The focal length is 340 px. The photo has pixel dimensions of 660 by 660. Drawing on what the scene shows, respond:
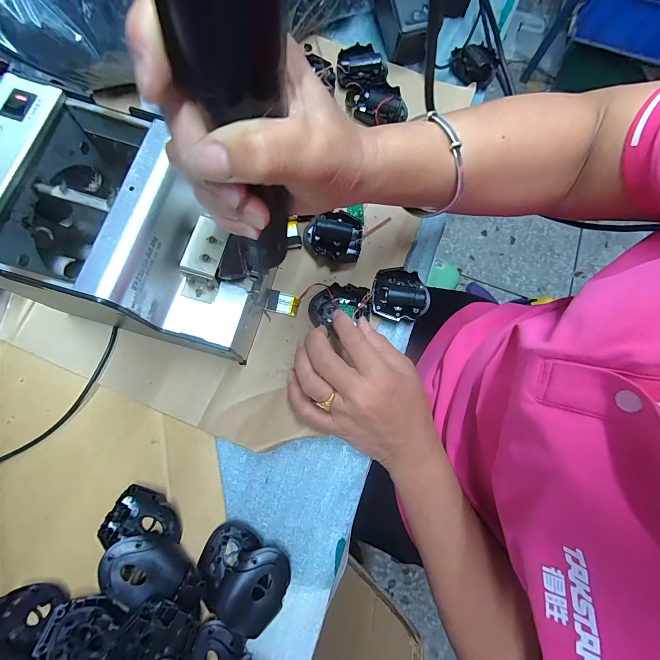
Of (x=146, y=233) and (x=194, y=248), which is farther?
(x=194, y=248)

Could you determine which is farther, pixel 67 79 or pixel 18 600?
pixel 67 79

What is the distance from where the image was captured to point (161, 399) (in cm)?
30.9

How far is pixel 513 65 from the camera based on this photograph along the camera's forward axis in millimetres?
1345

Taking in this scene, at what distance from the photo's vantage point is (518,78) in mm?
1351

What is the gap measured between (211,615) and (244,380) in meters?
0.186

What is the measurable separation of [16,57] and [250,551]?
0.544 m

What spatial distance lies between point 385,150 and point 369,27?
14.65 inches

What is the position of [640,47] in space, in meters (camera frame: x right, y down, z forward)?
(0.969, -0.883, 1.052)

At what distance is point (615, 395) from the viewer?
179mm

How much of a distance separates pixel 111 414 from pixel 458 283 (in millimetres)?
1080

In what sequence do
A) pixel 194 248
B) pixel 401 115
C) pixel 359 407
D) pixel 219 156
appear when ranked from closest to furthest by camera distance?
1. pixel 219 156
2. pixel 194 248
3. pixel 359 407
4. pixel 401 115

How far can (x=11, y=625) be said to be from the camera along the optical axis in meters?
0.258

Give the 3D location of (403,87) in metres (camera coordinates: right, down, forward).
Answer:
(0.094, -0.312, 0.434)

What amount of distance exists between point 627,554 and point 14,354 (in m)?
0.462

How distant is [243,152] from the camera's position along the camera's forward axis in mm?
132

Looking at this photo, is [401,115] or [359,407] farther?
[401,115]

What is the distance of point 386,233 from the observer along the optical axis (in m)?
0.362

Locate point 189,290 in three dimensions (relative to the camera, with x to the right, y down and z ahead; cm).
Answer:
(-10.6, -3.0, 25.5)

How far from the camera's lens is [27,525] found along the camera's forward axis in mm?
279

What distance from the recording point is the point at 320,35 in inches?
16.49

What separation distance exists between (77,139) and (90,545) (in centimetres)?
31.3

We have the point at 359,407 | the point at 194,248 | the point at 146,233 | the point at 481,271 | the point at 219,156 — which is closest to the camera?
the point at 219,156
